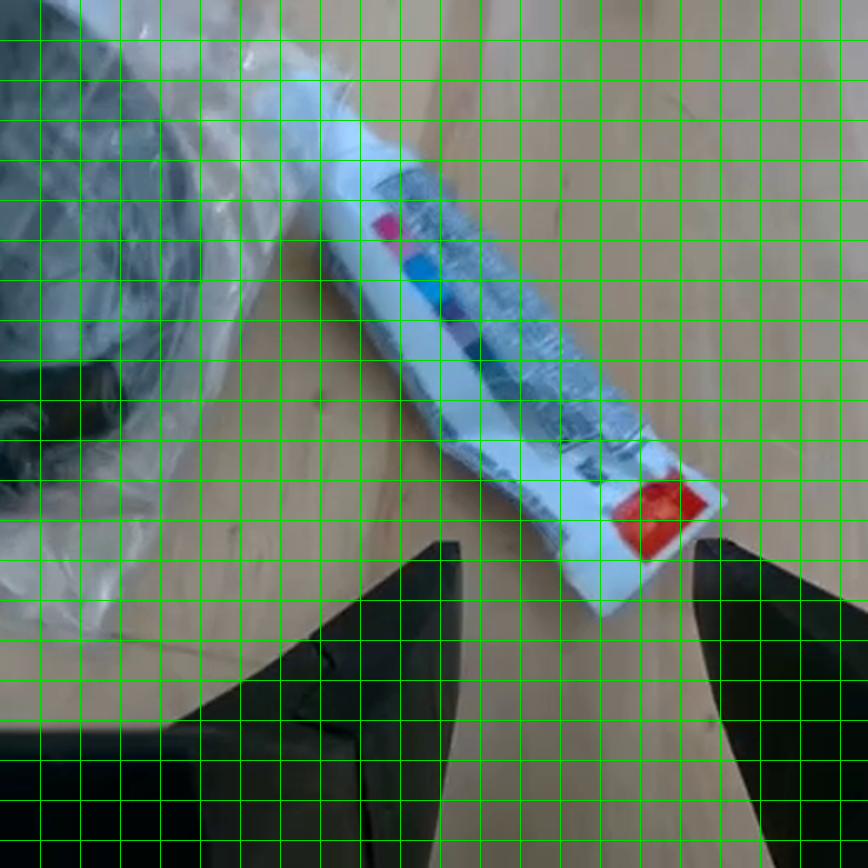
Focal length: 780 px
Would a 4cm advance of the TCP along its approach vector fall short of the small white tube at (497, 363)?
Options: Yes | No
No
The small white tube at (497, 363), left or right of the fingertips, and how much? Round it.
Left 1cm
